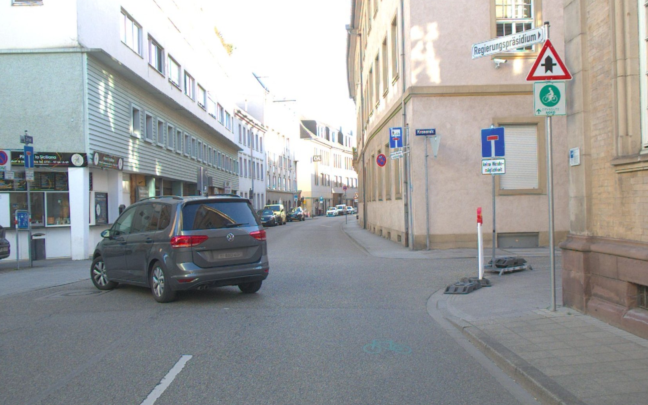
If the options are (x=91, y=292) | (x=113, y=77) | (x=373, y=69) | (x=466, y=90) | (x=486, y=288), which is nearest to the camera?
(x=486, y=288)

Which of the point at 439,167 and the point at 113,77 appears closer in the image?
the point at 439,167

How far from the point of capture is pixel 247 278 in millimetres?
9798

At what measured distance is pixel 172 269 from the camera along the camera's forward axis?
9.53 m

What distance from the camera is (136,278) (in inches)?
428

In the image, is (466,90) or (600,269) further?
(466,90)

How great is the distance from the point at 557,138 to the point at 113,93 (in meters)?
15.2

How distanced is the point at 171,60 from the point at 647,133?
28.9 meters

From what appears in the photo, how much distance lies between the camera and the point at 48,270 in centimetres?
1690

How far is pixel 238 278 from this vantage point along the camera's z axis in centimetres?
970

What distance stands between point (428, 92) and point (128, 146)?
37.4 ft

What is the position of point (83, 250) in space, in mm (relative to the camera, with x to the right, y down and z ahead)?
(-7626, 1445, 20169)

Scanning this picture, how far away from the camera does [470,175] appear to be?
20448mm

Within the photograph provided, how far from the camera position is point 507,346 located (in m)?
6.56

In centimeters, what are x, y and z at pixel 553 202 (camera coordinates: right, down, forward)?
(734, 1, 2032)

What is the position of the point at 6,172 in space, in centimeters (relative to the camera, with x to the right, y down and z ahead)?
(-853, -75, 1706)

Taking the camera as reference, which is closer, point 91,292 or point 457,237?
point 91,292

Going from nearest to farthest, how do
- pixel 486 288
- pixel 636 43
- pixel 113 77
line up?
pixel 636 43 → pixel 486 288 → pixel 113 77

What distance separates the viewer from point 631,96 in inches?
281

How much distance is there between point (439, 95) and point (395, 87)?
417 centimetres

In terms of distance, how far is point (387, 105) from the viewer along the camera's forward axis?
88.3 ft

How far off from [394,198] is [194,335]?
1860 centimetres

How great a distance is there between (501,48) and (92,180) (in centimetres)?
1686
